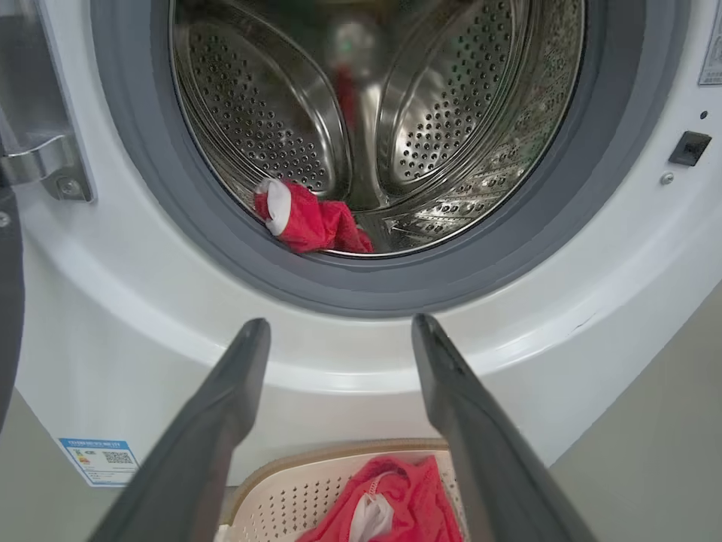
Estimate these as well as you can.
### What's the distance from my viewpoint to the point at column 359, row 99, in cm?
~50.8 centimeters

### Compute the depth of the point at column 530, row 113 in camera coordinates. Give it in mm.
~489 millimeters

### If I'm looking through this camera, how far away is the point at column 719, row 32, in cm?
~19.8 centimeters

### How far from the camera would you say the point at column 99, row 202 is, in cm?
~20.9 centimeters

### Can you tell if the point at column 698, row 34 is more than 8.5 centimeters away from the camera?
Yes

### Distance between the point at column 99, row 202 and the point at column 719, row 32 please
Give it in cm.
~36.8 centimeters

